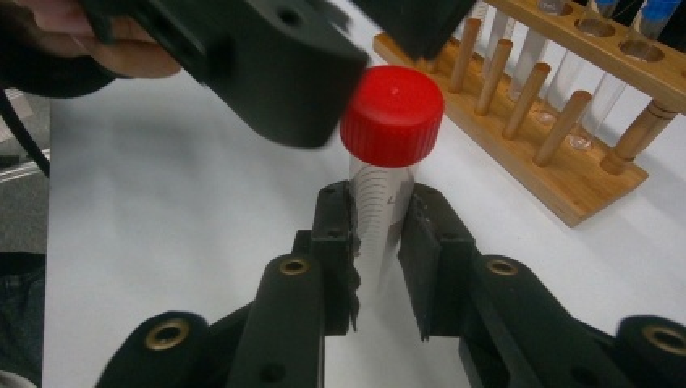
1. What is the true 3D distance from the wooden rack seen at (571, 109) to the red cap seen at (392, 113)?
around 190 mm
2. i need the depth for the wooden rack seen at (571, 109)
around 199 mm
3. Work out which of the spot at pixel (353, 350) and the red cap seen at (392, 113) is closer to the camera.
the red cap seen at (392, 113)
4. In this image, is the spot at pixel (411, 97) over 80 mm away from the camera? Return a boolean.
false
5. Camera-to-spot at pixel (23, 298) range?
around 262 mm
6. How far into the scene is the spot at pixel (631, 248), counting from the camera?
around 217 mm
